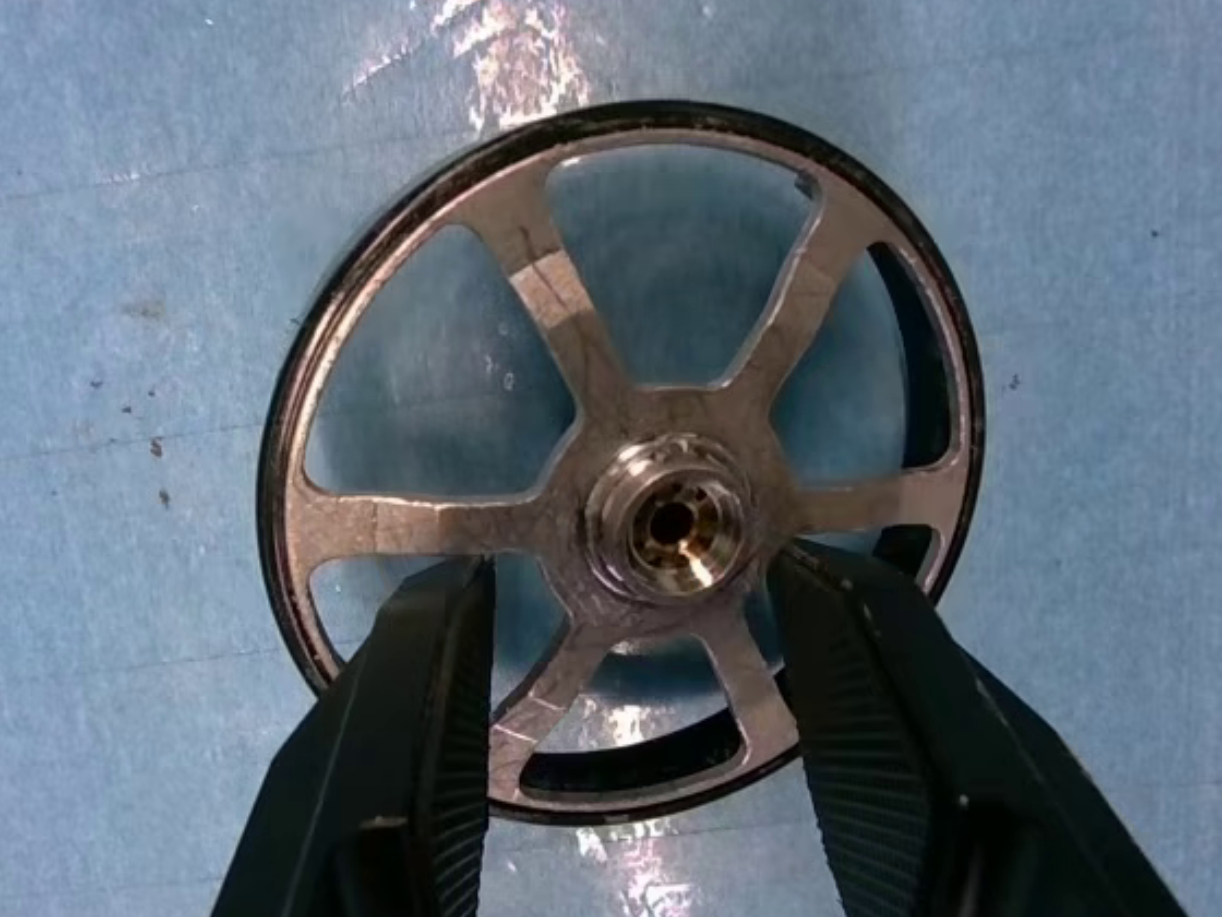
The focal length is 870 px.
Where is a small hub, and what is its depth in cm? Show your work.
Pixel: (664, 516)
Endpoints: (666, 437), (666, 599)
Size in the image = 599 − 437 = 162 px
Real size ≈ 1.9 cm
Distance from the camera = focal length × real size / size in the image = 870 × 1.9 / 162 = 10.2 cm
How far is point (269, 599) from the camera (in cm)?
11.5
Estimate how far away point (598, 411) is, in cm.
10.0
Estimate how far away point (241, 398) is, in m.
0.113
